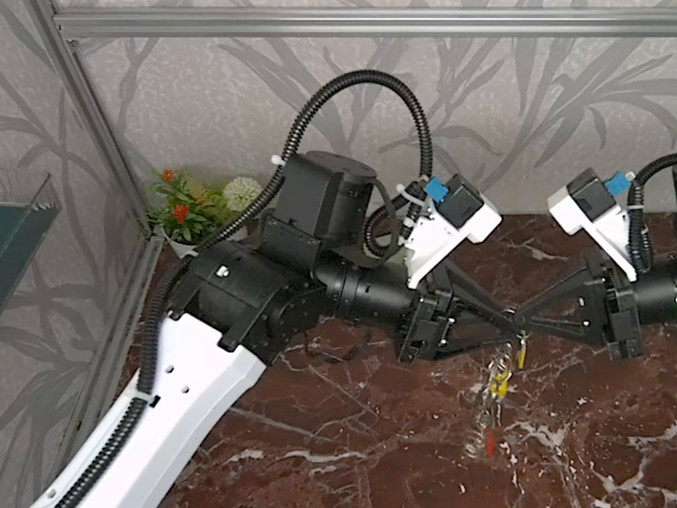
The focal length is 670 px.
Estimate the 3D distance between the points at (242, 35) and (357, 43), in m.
0.171
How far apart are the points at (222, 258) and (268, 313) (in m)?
0.056
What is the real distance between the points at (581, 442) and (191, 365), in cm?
65.5
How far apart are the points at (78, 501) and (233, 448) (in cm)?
55.4
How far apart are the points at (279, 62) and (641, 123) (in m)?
0.597
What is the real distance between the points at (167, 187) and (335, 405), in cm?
42.1
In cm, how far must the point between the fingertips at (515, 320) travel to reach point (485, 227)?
10.4
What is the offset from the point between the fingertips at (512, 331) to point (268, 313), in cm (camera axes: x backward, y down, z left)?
12.9, -2.3, 17.9
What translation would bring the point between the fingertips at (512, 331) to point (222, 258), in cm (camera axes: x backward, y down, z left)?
11.0, -6.1, 21.6
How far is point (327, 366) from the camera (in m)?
1.035
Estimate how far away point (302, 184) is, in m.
0.488
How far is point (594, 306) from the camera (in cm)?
56.4
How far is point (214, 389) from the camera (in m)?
0.441
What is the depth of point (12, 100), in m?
0.906
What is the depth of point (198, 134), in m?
1.125
